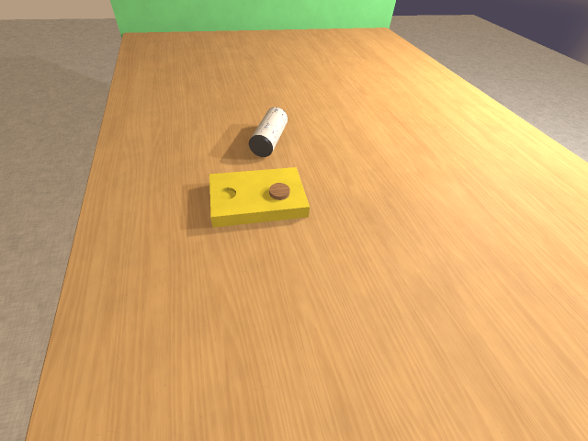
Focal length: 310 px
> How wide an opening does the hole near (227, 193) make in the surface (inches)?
about 1.2 inches
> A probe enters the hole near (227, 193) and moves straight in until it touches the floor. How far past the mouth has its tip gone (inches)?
about 0.3 inches
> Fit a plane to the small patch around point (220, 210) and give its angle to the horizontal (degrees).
about 1 degree
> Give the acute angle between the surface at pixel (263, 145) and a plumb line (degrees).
about 1 degree
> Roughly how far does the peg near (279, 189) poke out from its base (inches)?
about 0.3 inches
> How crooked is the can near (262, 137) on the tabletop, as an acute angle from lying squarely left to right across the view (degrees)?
about 76 degrees
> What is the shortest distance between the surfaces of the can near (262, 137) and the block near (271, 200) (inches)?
about 2.5 inches
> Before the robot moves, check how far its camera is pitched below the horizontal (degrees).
about 47 degrees
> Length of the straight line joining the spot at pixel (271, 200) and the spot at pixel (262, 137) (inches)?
about 6.5 inches
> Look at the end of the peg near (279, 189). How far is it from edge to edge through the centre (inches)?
about 1.4 inches
